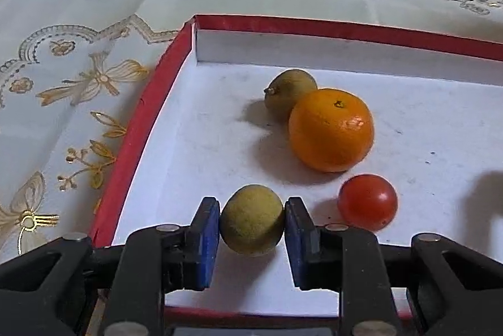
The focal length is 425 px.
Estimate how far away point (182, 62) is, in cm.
25.7
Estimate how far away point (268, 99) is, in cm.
24.1
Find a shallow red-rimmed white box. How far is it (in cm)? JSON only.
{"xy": [164, 74], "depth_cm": 23.2}
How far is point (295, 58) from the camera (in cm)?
28.9
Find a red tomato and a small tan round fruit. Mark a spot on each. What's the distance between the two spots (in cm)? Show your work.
Red tomato: at (368, 201), depth: about 17.7 cm
Small tan round fruit: at (252, 221), depth: about 13.8 cm
Difference across the image: about 5.1 cm
Depth difference = 17.7 - 13.8 = 3.9 cm
Straight-line distance = sqrt(difference across the image^2 + depth difference^2) = sqrt(5.1^2 + 3.9^2) = 6.4 cm
